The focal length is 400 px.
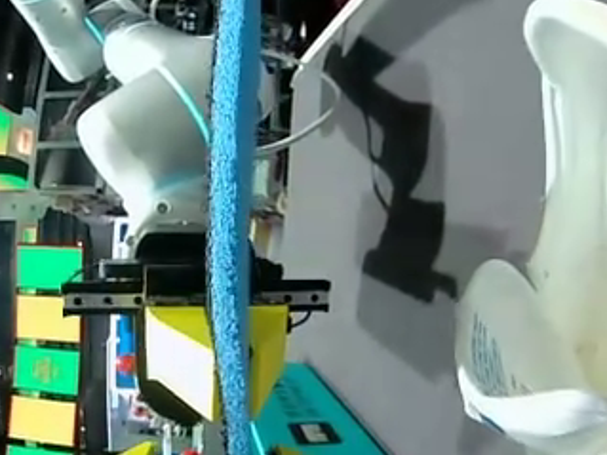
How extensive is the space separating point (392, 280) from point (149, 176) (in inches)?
11.16

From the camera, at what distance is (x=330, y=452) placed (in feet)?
1.26

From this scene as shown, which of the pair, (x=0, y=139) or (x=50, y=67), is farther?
(x=0, y=139)

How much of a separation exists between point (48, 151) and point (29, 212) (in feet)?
18.91

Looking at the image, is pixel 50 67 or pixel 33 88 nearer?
pixel 50 67

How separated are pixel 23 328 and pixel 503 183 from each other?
314.82 inches

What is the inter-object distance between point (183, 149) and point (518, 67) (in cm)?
28.5

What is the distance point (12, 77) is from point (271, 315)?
777.4 centimetres

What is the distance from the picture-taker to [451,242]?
1.166 feet

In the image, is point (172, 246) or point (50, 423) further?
point (50, 423)

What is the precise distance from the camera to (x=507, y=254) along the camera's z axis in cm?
28.4

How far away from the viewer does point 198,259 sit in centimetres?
19.6

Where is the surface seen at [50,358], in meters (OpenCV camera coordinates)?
(-4.637, 2.308, 6.072)

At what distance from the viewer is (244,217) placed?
0.08m

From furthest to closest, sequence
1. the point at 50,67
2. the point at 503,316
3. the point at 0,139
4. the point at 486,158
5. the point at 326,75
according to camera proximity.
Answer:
the point at 0,139
the point at 50,67
the point at 326,75
the point at 486,158
the point at 503,316

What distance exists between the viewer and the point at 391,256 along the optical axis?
461 millimetres

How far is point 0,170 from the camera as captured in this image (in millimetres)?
5101

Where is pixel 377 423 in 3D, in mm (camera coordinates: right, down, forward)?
(93, 221, 423)

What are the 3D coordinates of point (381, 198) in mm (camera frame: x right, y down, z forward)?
(98, -37, 498)

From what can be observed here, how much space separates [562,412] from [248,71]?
9.9 centimetres

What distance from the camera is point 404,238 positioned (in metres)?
0.44

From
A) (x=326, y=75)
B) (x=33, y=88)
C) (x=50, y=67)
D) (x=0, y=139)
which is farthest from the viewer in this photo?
(x=33, y=88)

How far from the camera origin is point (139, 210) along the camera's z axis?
308mm
